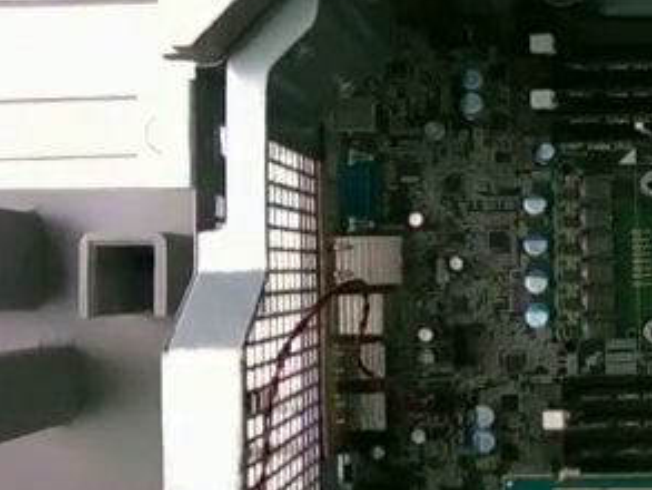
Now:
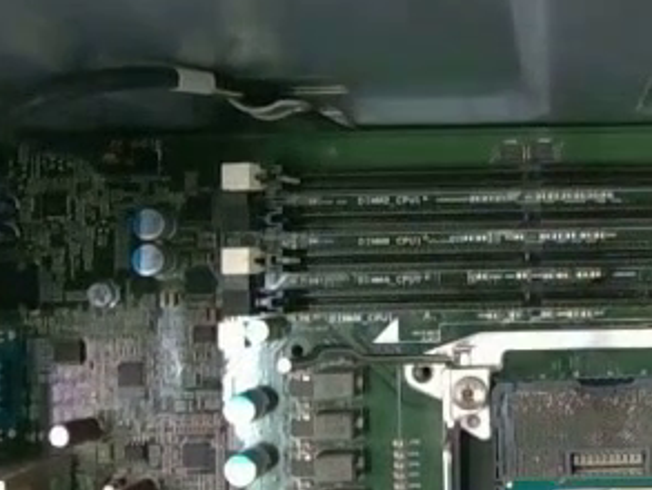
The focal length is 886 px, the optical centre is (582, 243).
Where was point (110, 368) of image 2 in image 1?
[438, 181]
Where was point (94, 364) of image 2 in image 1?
[426, 178]
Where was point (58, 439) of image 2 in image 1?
[416, 222]
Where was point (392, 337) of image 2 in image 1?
[631, 160]
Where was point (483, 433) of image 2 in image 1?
out of view
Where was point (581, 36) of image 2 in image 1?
out of view
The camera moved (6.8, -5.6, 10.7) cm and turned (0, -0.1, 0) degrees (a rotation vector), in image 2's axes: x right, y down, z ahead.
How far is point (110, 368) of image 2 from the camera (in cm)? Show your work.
Same point in image 1: (438, 181)
Lens distortion: small
Without the rotation = (438, 181) rotated by (0, 0.1, 0) degrees = (440, 181)
Shift in x = 440 - 110 = 330 px
Pixels from centre = 440 - 582 = -142 px
Depth = (focal length · move right - pixels from centre · move ahead) / shift = (886 · 6.8 - (-142) · 10.7) / 330 = (6024.8 - (-1519.4)) / 330 = 7544.2 / 330 = 22.9 cm
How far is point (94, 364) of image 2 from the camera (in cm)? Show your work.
Same point in image 1: (426, 178)
Lens distortion: small
Without the rotation = (426, 178) rotated by (0, 0.1, 0) degrees = (428, 178)
Shift in x = 428 - 94 = 334 px
Pixels from centre = 428 - 582 = -154 px
Depth = (focal length · move right - pixels from centre · move ahead) / shift = (886 · 6.8 - (-154) · 10.7) / 334 = (6024.8 - (-1647.8)) / 334 = 7672.6 / 334 = 23.0 cm
